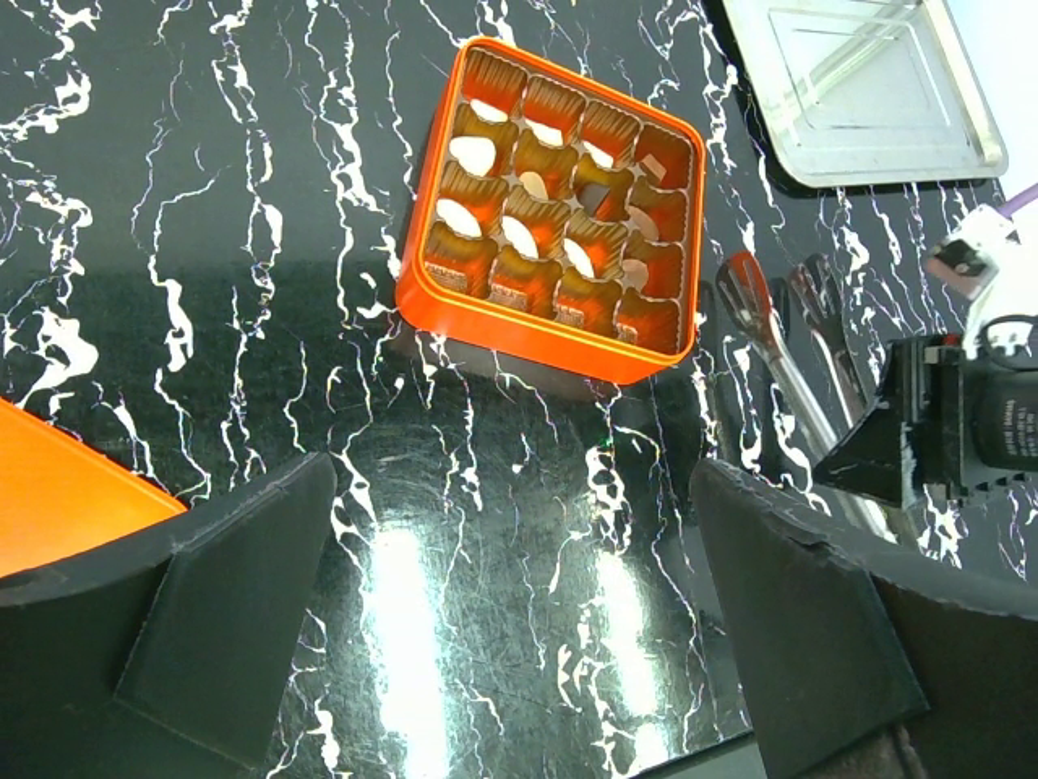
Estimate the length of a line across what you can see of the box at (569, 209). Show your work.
True size ≈ 19.5 cm
Edges: (528, 361), (603, 85)
Apparent size = √((603 − 528)² + (361 − 85)²) = 286 px
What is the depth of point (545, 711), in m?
0.372
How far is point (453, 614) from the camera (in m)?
0.365
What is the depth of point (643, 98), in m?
0.516
